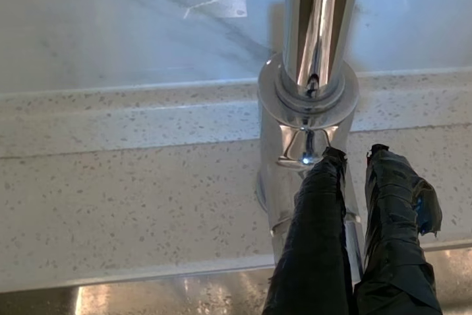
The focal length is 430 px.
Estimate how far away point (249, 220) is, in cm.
26.8
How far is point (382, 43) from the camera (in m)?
0.257
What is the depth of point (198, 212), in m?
0.267
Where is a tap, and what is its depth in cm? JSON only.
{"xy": [306, 78], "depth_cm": 16.5}
